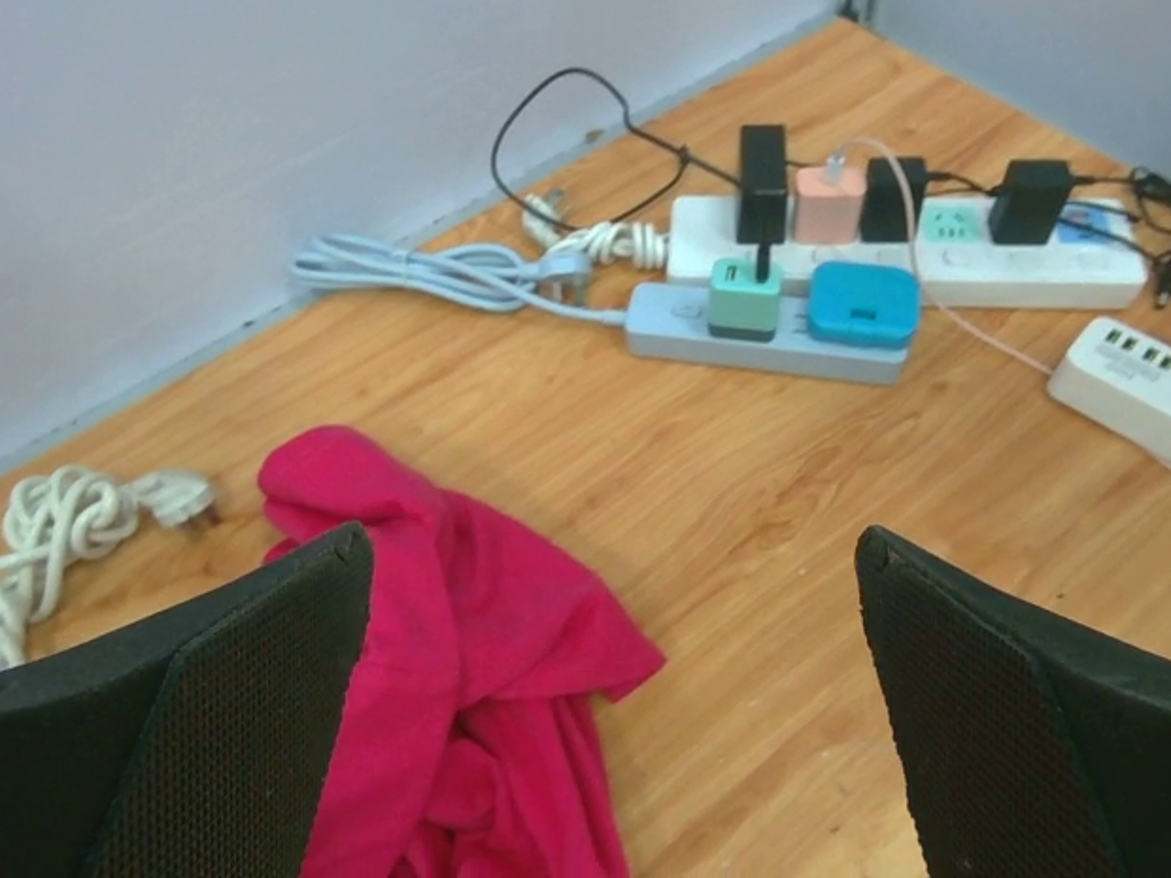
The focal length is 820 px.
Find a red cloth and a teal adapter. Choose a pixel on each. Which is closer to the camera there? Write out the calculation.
Red cloth: pixel (467, 788), depth ≈ 35.6 cm
Teal adapter: pixel (746, 293), depth ≈ 46.8 cm
Depths: 35.6 < 46.8
Answer: red cloth
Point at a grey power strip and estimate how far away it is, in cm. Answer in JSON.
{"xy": [667, 312], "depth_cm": 52.1}
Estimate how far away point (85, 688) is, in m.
0.074
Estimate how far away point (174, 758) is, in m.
0.085
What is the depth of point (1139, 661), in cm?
8.4
